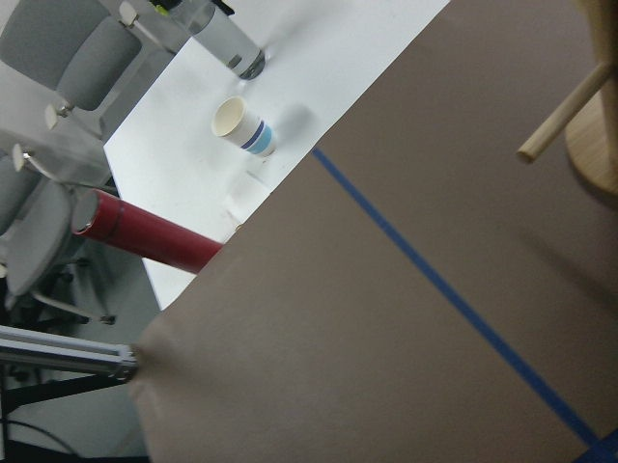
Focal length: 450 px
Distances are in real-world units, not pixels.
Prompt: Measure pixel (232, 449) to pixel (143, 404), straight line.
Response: Approx. 7.1 inches.

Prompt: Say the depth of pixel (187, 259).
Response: Approx. 22.7 inches.

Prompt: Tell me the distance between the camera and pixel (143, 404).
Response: Approx. 23.7 inches.

